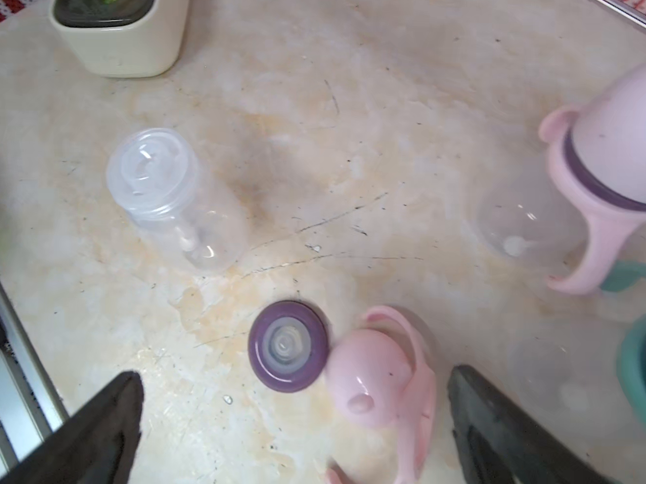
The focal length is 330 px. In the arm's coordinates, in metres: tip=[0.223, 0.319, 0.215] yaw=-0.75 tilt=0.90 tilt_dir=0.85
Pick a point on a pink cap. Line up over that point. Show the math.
Pink cap: at (373, 380)
Going straight down, the gripper lands at: (299, 383)
Error right in the image ≈ 0.052 m
Error up in the image ≈ 0.004 m
Image right, in the arm's axes = (cos(yaw), sin(yaw)) = (cos(-0.75), sin(-0.75)) = (0.732, -0.682)
Image up, in the arm's axes = (-sin(yaw), cos(yaw)) = (0.682, 0.732)
Move = error right × image right + error up × image up = 0.052 × (0.732, -0.682) + 0.004 × (0.682, 0.732) = (0.041, -0.033) m
Goal = tip + move = (0.223, 0.319) + (0.041, -0.033) = (0.264, 0.286) m
Distance to move = √(0.041² + (-0.033)²) = 0.053 m
Already lined up (within 0.02 m)? 0.053 ≥ 0.02, so no
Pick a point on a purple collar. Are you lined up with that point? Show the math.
Purple collar: at (287, 344)
Going straight down, the gripper lands at: (299, 383)
Error right in the image ≈ -0.010 m
Error up in the image ≈ 0.027 m
Image right, in the arm's axes = (cos(yaw), sin(yaw)) = (cos(-0.75), sin(-0.75)) = (0.732, -0.682)
Image up, in the arm's axes = (-sin(yaw), cos(yaw)) = (0.682, 0.732)
Move = error right × image right + error up × image up = -0.010 × (0.732, -0.682) + 0.027 × (0.682, 0.732) = (0.011, 0.027) m
Goal = tip + move = (0.223, 0.319) + (0.011, 0.027) = (0.234, 0.346) m
Distance to move = √(0.011² + 0.027²) = 0.029 m
Lined up (within 0.02 m)? 0.029 ≥ 0.02, so no
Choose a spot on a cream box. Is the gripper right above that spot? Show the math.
Cream box: at (124, 49)
Going straight down, the gripper lands at: (299, 383)
Error right in the image ≈ -0.188 m
Error up in the image ≈ 0.298 m
Image right, in the arm's axes = (cos(yaw), sin(yaw)) = (cos(-0.75), sin(-0.75)) = (0.732, -0.682)
Image up, in the arm's axes = (-sin(yaw), cos(yaw)) = (0.682, 0.732)
Move = error right × image right + error up × image up = -0.188 × (0.732, -0.682) + 0.298 × (0.682, 0.732) = (0.066, 0.346) m
Goal = tip + move = (0.223, 0.319) + (0.066, 0.346) = (0.289, 0.665) m
Distance to move = √(0.066² + 0.346²) = 0.352 m
Lined up (within 0.02 m)? 0.352 ≥ 0.02, so no
